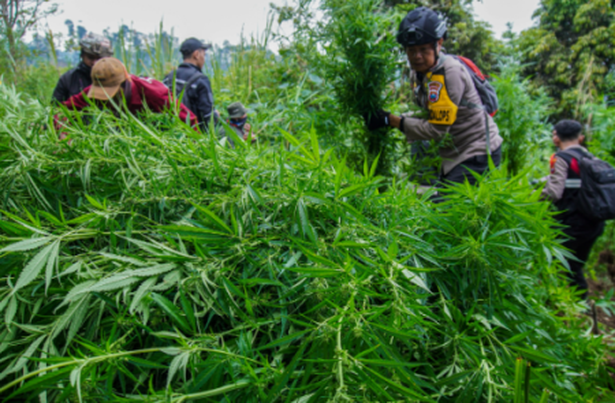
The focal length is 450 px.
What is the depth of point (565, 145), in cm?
367.4
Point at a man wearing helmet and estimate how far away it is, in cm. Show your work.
Position in the image: (443, 101)
Opposite edges: (409, 12), (474, 181)
Apparent size = sqrt((474 - 409)**2 + (181 - 12)**2) = 181 px
True size ~ 96.3 cm
Distance from the camera = focal length * true size / apparent size = 450 * 96.3 / 181 = 239.4 cm
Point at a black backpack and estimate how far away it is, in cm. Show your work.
Position in the image: (480, 88)
Opposite edges: (458, 55), (494, 115)
Apparent size = sqrt((494 - 458)**2 + (115 - 55)**2) = 70 px
True size ~ 40.6 cm
Distance from the camera = focal length * true size / apparent size = 450 * 40.6 / 70 = 261.0 cm
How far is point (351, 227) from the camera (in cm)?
125.9
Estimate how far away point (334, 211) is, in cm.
129.3
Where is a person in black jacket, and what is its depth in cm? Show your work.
Position in the image: (567, 196)
Opposite edges: (562, 120), (582, 298)
Apparent size = sqrt((582 - 562)**2 + (298 - 120)**2) = 179 px
True size ~ 139.7 cm
Distance from the camera = focal length * true size / apparent size = 450 * 139.7 / 179 = 351.2 cm
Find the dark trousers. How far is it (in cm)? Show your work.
Position in the image: (582, 256)
Opposite edges: (581, 297), (597, 224)
Apparent size = sqrt((597 - 581)**2 + (297 - 224)**2) = 75 px
True size ~ 59.2 cm
Distance from the camera = focal length * true size / apparent size = 450 * 59.2 / 75 = 355.2 cm
